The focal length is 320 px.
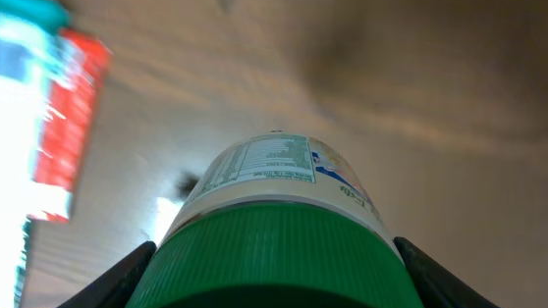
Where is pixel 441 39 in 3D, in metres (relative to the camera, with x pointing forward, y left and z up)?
(0.236, -0.124, 0.085)

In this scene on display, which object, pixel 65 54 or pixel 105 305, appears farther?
pixel 65 54

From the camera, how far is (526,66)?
0.236 metres

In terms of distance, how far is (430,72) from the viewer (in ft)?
0.787

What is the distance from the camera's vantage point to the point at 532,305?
0.260 m

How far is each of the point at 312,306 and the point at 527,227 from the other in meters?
0.280

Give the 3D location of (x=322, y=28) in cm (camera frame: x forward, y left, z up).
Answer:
(24.0, -3.7, 9.4)

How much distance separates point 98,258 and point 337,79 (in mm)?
253

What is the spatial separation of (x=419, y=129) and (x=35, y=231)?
336 millimetres

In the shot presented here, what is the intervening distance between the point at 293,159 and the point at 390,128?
7.12 inches

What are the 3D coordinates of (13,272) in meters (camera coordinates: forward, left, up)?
(0.279, 0.232, -0.106)

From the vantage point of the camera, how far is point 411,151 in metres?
0.249

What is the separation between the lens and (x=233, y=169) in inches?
3.46

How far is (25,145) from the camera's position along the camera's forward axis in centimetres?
25.2

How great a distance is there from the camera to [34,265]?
0.281 m

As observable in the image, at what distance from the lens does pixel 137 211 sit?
0.880 ft

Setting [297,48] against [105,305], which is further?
[297,48]

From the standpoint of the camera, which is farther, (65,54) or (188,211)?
(65,54)

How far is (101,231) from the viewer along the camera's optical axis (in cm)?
27.3

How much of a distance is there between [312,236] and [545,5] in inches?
11.02

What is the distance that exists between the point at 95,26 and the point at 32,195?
14.8 cm
